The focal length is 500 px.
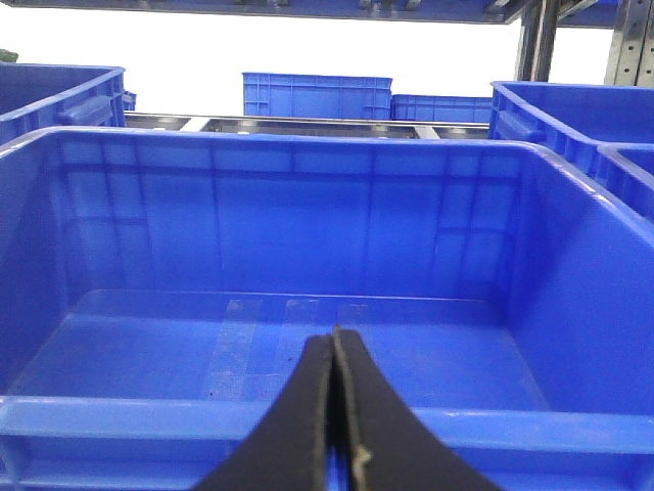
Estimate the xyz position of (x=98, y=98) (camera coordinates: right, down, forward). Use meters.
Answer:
(-0.280, -0.168, 0.631)

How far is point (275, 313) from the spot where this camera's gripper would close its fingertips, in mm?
364

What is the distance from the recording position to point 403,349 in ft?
1.451

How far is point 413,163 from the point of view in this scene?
1.423 feet

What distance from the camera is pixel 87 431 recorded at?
149mm

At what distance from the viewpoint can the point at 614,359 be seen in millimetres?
306

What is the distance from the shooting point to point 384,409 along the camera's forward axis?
8.0cm

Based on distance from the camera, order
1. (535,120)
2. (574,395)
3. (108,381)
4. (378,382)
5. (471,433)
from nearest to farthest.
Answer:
1. (378,382)
2. (471,433)
3. (574,395)
4. (108,381)
5. (535,120)

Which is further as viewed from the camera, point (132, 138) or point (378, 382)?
point (132, 138)

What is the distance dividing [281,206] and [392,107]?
46.92 inches

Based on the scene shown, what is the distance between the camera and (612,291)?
309 mm

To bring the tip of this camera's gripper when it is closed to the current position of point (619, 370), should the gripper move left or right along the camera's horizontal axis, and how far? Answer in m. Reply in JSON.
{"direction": "right", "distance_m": 0.172}

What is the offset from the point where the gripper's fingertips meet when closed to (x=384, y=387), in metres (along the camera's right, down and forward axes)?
(0.008, -0.005, -0.028)

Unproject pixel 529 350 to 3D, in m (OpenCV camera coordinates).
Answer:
(0.172, 0.097, 0.423)

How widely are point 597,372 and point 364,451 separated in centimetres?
31.0

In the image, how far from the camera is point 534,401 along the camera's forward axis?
394 mm

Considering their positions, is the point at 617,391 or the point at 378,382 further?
the point at 617,391

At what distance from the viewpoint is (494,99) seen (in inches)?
27.81

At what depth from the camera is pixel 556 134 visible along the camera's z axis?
505mm

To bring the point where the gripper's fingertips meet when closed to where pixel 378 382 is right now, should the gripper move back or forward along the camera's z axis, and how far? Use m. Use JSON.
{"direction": "back", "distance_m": 0.027}

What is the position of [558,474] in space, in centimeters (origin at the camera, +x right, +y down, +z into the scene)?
(7.4, 7.6, 16.1)

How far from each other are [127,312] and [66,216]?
100 millimetres

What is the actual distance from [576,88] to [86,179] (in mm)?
661

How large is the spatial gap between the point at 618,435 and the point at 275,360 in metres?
0.304

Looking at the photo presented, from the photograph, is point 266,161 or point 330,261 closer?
point 266,161

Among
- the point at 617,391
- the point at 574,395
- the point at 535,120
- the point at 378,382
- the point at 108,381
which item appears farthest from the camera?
the point at 535,120

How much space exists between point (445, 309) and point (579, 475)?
1.090 ft
